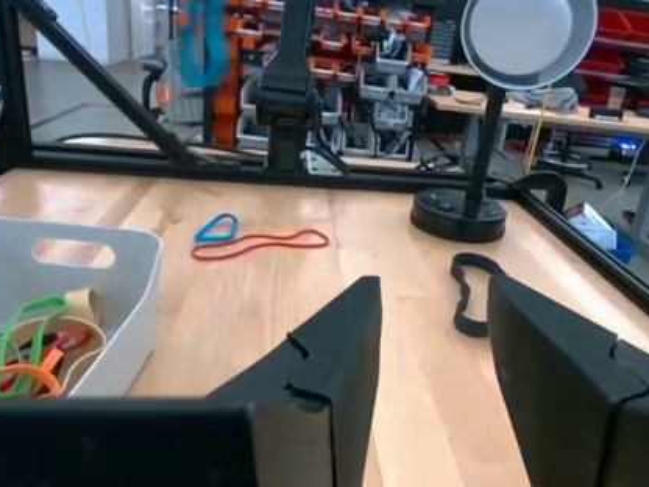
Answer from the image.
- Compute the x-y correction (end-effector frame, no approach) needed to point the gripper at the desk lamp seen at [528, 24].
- 124 millimetres right / 50 millimetres up
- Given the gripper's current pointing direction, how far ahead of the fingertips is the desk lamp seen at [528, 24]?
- approx. 408 millimetres
